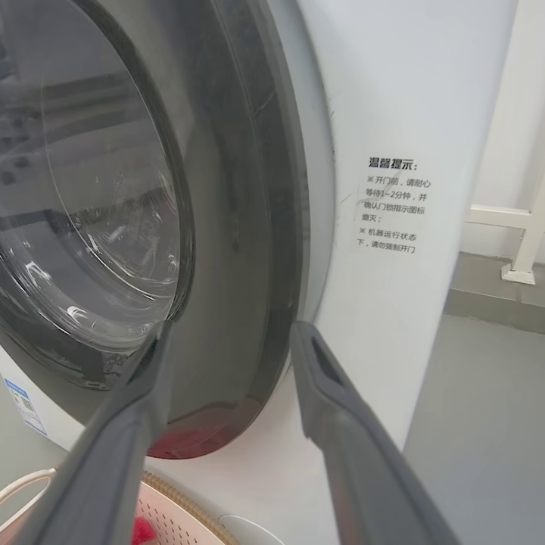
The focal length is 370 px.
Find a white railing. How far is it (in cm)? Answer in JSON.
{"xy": [536, 220], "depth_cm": 76.1}
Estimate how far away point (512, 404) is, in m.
0.644
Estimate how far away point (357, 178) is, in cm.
18.0
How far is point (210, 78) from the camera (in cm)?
14.8
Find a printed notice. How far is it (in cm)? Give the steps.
Location: (394, 190)
Edge pixels: (387, 253), (398, 158)
Span in the image = √((398 - 387)² + (253 - 158)²) = 96 px
Physical span ≈ 4.6 cm
Distance from the camera = focal length · physical span / span in the image = 370 · 4.6 / 96 = 17.7 cm
